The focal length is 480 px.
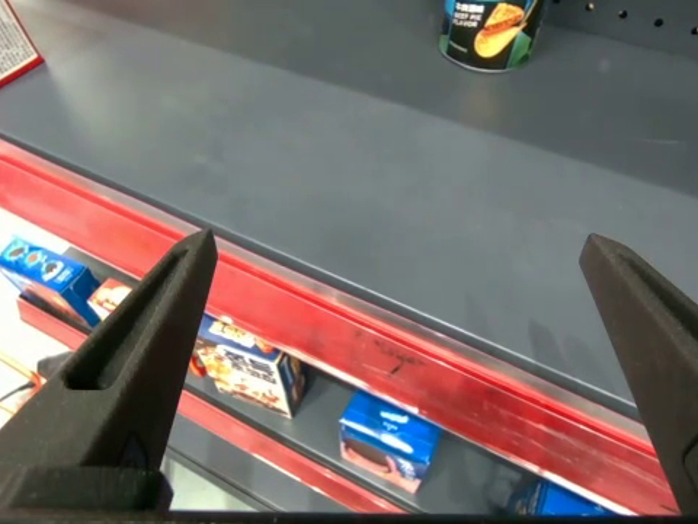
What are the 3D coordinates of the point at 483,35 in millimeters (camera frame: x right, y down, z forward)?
(95, -159, 329)

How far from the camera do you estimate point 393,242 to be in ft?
0.853

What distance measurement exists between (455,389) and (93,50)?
359mm

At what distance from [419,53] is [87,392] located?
36.3cm

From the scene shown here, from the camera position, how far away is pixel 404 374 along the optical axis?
253 mm

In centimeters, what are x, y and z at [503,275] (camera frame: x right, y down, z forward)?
(8.2, 0.7, 25.0)

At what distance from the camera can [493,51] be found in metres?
0.339

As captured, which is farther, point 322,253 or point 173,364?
point 322,253

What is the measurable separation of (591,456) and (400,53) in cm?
30.7

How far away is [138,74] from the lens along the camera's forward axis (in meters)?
0.349

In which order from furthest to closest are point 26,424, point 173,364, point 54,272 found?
point 54,272 → point 173,364 → point 26,424

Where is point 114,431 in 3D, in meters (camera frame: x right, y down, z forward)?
(-0.035, 0.026, 0.073)

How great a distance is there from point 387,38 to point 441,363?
27.5 cm

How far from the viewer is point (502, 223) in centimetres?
27.1

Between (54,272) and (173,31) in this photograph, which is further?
(54,272)

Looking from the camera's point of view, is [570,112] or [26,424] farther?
[570,112]

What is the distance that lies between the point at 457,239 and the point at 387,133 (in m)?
0.095

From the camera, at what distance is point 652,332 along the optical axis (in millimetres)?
91

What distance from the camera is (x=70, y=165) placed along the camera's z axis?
0.964 feet

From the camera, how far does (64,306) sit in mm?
641

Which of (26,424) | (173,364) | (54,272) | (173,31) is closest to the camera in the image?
(26,424)

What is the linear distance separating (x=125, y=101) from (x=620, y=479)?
0.373 m

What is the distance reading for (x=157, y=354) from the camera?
3.53 inches
